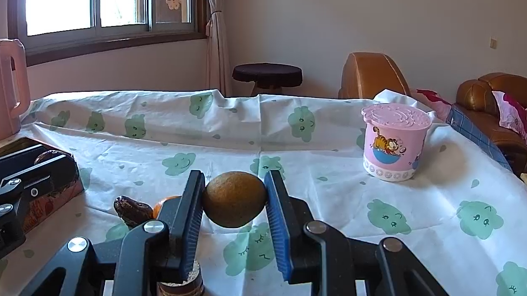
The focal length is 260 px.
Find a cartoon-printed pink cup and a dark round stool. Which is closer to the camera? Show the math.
Cartoon-printed pink cup: pixel (395, 135), depth ≈ 27.0 cm
Dark round stool: pixel (270, 76), depth ≈ 204.2 cm
Depths: 27.0 < 204.2
Answer: cartoon-printed pink cup
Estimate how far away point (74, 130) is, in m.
0.438
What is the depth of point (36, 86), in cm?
104.6
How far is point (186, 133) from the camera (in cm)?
41.8
